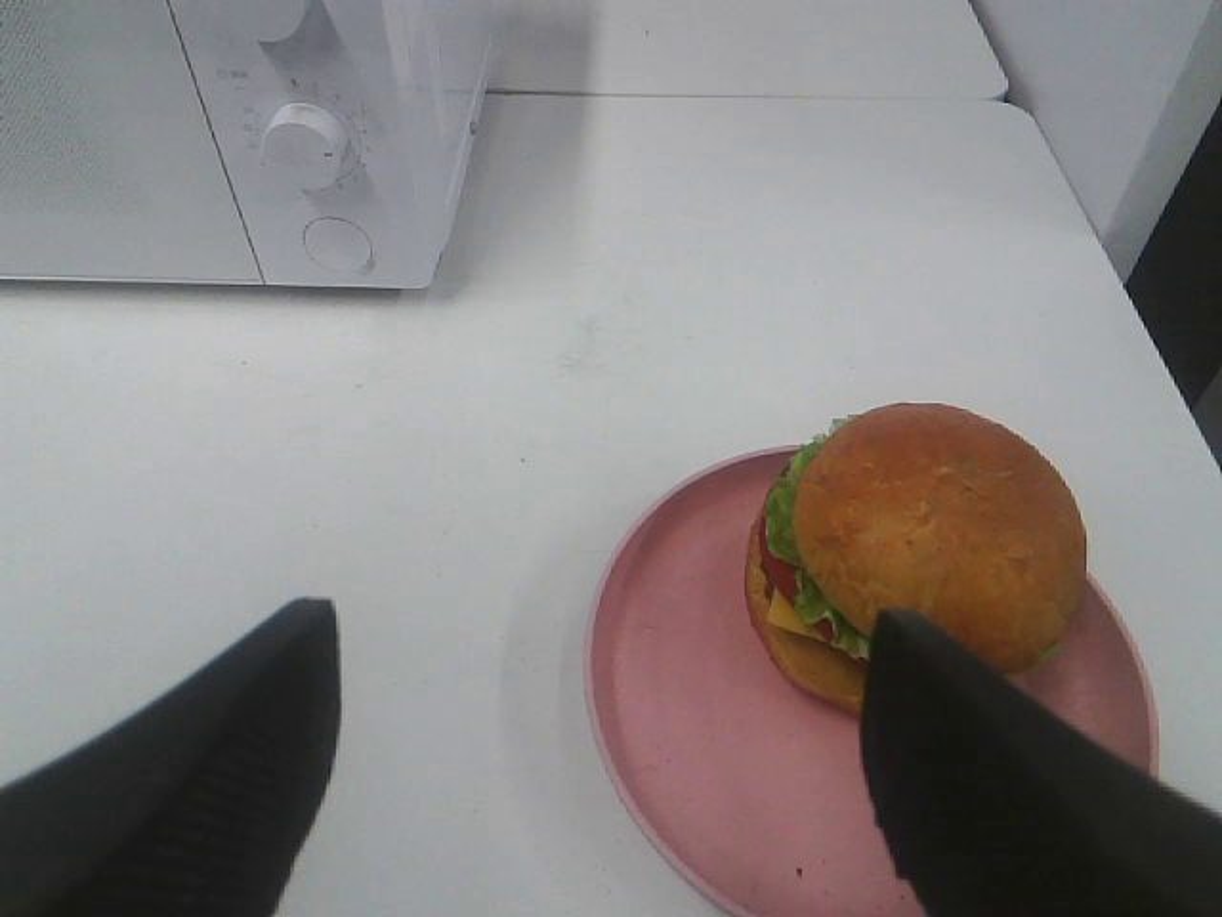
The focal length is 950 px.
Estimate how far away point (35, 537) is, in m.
0.437
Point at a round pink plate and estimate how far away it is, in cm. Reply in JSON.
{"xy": [726, 767], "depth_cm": 35.5}
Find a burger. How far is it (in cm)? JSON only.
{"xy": [921, 551], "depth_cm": 31.0}
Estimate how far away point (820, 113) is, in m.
0.680
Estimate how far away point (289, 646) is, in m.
0.099
